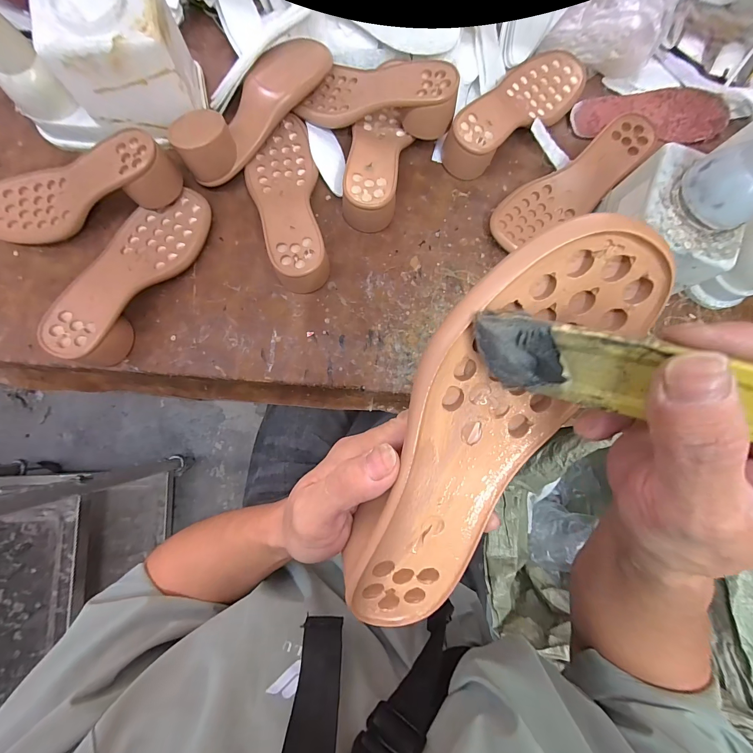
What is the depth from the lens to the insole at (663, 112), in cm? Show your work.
Edge pixels: (569, 118), (730, 118)
Real size across the line of sight: about 22.4 cm
Size in pixels = 730 - 569 = 161 px
Focal length: about 330 px
Depth = focal length * real size / size in pixels = 330 * 22.4 / 161 = 45.9 cm
